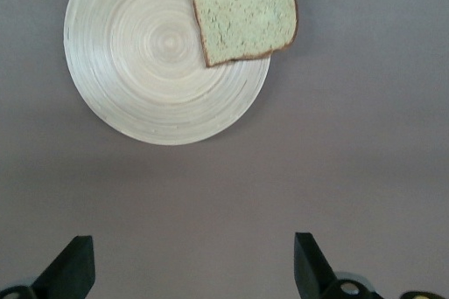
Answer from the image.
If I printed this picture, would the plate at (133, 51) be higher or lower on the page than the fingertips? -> higher
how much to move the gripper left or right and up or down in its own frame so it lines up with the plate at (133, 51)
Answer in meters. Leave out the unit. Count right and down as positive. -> -0.119, -0.124
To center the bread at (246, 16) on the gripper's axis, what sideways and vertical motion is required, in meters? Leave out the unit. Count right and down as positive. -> 0.050, -0.167
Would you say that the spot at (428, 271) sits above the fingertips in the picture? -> no
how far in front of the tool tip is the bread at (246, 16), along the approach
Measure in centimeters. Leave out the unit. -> 31.9
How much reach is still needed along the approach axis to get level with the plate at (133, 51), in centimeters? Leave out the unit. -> 36.7
